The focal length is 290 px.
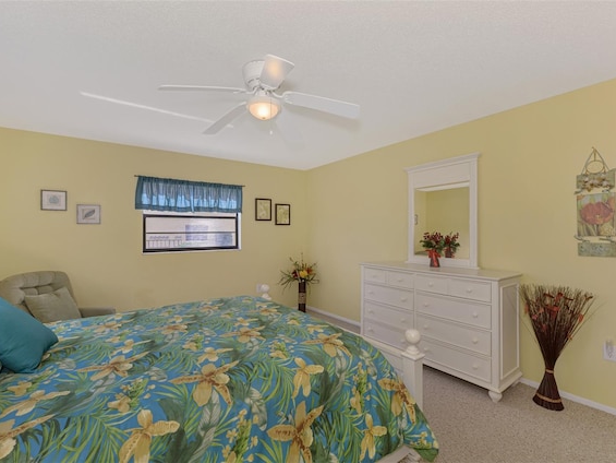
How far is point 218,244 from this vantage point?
4.42 meters

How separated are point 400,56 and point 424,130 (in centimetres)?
160

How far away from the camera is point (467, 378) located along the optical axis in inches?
101

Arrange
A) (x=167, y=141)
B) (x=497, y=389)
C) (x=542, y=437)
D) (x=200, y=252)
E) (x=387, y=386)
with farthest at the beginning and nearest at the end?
(x=200, y=252), (x=167, y=141), (x=497, y=389), (x=542, y=437), (x=387, y=386)

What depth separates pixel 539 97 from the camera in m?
2.57

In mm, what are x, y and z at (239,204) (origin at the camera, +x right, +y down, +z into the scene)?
(-1057, -403, 4426)

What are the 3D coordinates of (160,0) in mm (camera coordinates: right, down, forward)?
(-709, -1103, 1378)

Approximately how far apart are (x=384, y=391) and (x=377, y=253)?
8.29ft

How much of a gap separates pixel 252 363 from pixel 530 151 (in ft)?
9.50

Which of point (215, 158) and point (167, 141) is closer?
point (167, 141)

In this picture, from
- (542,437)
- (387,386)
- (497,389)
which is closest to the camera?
(387,386)

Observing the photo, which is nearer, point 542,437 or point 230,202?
point 542,437

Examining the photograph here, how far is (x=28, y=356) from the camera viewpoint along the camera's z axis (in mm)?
1297

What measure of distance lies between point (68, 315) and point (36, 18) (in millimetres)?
2359

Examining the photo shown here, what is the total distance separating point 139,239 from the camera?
12.1 feet

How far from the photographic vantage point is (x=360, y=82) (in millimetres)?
2188

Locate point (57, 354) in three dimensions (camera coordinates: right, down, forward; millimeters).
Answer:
(-1298, 634, 1458)

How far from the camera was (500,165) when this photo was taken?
287cm

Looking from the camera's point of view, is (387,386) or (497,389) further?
(497,389)

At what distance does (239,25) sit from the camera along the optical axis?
157 cm

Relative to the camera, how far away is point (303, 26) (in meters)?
1.59

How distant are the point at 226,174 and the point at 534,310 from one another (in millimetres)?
3889

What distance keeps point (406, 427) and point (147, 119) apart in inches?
127
